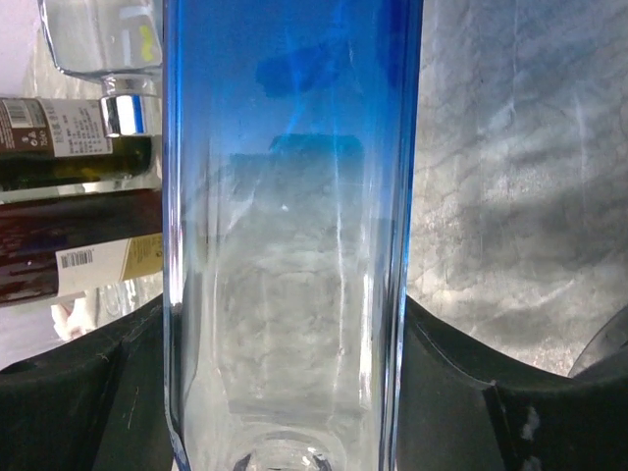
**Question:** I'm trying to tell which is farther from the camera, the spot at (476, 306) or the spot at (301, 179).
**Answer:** the spot at (476, 306)

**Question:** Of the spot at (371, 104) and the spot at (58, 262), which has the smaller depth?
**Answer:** the spot at (371, 104)

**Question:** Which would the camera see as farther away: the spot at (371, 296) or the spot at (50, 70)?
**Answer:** the spot at (50, 70)

